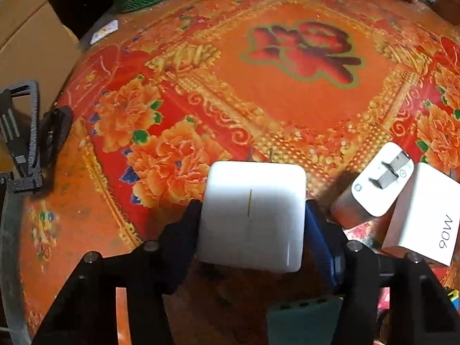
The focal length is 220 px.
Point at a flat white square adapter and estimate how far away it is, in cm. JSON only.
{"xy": [252, 215], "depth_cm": 9.9}
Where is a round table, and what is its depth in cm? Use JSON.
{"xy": [294, 102], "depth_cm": 18.1}
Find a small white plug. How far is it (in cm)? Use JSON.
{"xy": [374, 186], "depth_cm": 9.4}
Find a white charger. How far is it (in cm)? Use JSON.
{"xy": [423, 217], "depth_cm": 9.3}
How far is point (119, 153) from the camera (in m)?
0.172
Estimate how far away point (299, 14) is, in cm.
25.7
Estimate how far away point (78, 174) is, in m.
0.166
